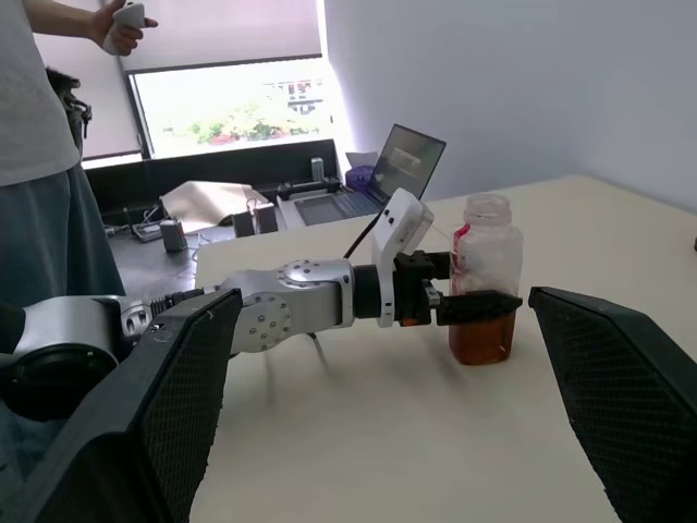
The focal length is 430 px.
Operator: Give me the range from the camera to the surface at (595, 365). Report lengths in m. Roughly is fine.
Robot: 0.08
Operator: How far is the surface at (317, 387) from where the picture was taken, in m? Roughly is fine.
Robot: 0.39
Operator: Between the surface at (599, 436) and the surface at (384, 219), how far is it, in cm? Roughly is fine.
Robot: 30
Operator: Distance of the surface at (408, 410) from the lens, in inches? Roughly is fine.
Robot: 14
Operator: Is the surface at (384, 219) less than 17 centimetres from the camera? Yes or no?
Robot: no
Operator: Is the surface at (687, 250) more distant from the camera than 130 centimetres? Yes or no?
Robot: no
